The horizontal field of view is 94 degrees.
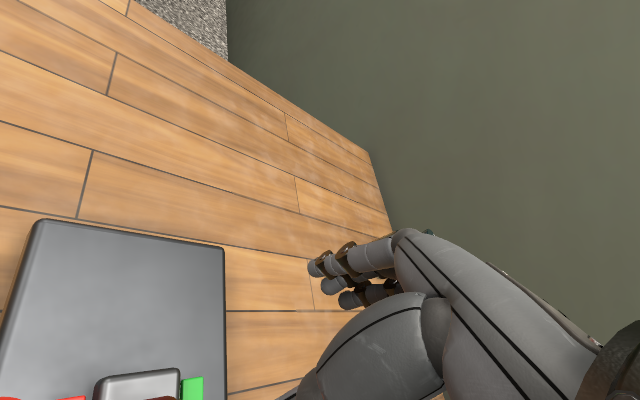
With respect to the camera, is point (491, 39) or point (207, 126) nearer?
point (207, 126)

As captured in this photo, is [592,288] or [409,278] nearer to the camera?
[409,278]

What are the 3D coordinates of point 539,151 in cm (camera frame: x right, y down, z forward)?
(48.3, -10.7, 66.4)

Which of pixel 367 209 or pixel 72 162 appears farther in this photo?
pixel 367 209

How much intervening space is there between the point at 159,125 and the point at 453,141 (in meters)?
0.696

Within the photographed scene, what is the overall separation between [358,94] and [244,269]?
2.823ft

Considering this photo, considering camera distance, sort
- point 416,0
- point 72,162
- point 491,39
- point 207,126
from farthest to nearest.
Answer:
point 416,0 → point 491,39 → point 207,126 → point 72,162

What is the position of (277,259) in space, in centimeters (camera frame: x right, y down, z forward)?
(-6.8, 9.6, 48.5)

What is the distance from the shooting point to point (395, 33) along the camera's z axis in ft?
3.447

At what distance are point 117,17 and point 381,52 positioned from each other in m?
0.843

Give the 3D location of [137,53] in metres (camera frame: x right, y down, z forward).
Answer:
(-0.280, -0.224, 0.462)

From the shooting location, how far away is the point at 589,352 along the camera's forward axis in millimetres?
55

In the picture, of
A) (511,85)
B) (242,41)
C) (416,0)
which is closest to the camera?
(511,85)

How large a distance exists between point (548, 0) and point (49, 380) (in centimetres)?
109.8

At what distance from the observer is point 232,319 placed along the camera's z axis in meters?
0.382

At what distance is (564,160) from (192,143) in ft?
2.378

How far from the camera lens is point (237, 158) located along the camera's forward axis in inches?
20.54

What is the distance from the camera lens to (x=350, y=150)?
0.897 meters

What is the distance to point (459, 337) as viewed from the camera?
0.213 feet

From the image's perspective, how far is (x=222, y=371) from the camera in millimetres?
306

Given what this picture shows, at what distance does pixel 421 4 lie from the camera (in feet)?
3.294

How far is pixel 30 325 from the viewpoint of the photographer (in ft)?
0.724

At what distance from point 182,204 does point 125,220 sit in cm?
7.4
